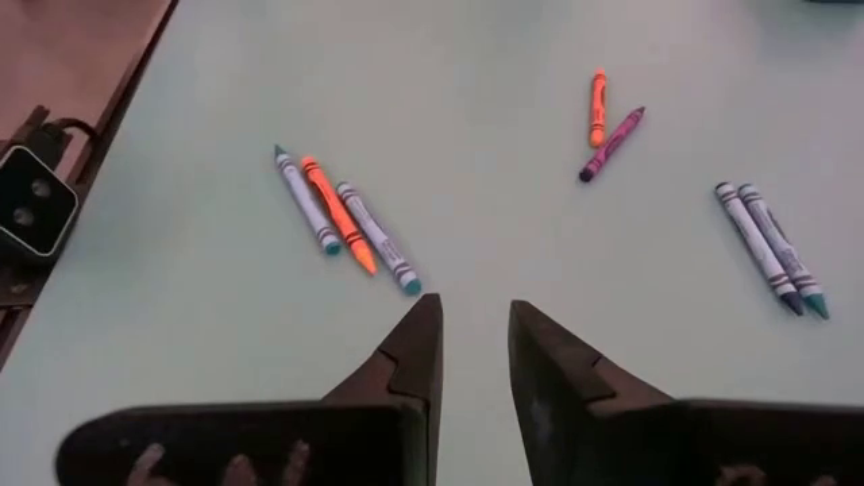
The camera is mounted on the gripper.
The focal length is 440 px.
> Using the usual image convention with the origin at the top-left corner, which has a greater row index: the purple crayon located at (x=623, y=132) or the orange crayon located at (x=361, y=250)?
the orange crayon
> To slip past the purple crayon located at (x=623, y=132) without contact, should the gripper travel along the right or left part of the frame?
left
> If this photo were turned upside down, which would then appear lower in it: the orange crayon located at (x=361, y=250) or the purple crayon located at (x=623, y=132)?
the purple crayon
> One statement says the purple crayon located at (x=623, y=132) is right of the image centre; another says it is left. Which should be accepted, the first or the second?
the first
